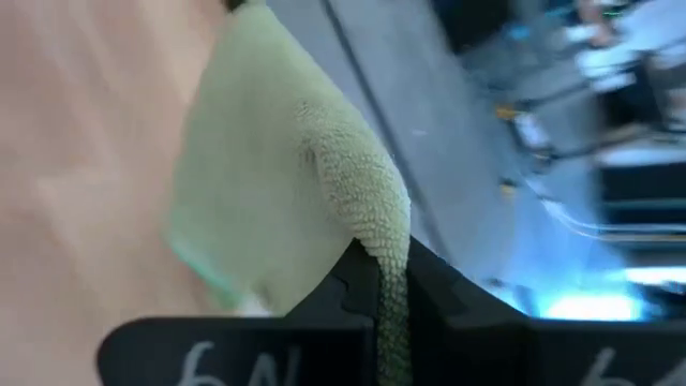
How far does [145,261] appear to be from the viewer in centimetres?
31.0

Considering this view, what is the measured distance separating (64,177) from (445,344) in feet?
1.119

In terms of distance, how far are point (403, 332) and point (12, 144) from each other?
340 millimetres

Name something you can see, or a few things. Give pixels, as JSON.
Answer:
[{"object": "pale olive-green microfiber towel", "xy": [268, 183]}]

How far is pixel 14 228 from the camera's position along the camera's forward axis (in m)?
0.257

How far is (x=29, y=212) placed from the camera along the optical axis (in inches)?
10.42

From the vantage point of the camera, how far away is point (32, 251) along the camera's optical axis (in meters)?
0.261

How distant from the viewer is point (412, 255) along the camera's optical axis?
85 millimetres

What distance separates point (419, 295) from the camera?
2.59 inches

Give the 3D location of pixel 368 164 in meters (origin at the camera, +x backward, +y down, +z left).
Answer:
(-0.101, -0.008, -0.007)

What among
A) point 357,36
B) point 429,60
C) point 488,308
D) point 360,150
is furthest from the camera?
point 429,60

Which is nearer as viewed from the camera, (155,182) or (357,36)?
(155,182)

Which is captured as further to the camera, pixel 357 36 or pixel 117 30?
pixel 357 36

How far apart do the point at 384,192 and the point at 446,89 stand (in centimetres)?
243.9

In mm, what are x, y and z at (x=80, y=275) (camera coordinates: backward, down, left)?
(-277, 67, 211)

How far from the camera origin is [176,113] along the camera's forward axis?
14.12 inches

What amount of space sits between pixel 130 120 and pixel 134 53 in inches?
2.87

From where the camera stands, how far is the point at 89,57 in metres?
0.316
